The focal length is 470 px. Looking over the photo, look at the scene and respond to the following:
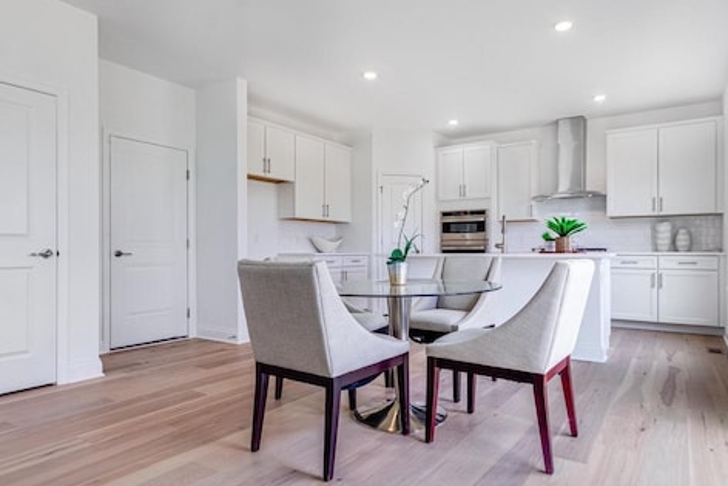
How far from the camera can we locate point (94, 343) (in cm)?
345

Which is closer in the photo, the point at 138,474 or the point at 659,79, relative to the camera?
the point at 138,474

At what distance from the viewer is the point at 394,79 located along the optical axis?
14.8ft

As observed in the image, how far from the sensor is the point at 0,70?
9.87ft

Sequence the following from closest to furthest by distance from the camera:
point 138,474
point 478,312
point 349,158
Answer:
point 138,474
point 478,312
point 349,158

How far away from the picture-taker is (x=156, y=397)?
294cm

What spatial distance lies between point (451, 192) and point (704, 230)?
9.89 feet

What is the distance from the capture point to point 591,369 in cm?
336

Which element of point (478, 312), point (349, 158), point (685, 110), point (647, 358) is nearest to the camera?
point (478, 312)

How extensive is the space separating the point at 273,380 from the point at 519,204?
4105 mm

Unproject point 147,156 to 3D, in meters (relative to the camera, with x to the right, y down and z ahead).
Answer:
(-2.00, -0.81, 4.48)

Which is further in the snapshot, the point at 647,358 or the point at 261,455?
the point at 647,358

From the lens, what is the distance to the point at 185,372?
11.5ft

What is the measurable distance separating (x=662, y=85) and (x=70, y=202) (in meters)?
5.30

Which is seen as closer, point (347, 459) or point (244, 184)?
point (347, 459)

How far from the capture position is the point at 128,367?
3.67m

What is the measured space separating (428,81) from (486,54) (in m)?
0.78

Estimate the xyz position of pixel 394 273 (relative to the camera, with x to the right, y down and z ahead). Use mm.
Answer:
(170, 168, 2545)

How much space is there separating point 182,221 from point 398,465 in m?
3.58

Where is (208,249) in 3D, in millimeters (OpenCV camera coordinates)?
(-1513, 59, 4713)

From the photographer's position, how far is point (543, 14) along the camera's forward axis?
10.3 feet

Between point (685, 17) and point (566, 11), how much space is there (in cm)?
88

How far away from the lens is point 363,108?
5.47 metres
